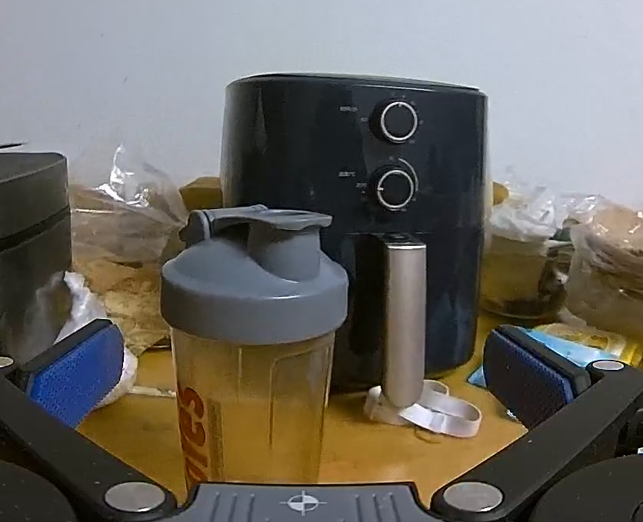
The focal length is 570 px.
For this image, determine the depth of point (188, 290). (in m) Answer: about 0.255 meters
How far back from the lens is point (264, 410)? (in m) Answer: about 0.272 meters
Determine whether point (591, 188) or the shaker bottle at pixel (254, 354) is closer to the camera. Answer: the shaker bottle at pixel (254, 354)
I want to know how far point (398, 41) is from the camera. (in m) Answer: about 0.905 meters
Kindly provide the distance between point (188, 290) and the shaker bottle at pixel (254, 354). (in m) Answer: about 0.042 meters
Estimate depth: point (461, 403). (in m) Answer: about 0.475 meters
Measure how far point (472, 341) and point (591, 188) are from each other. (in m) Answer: about 0.664 meters
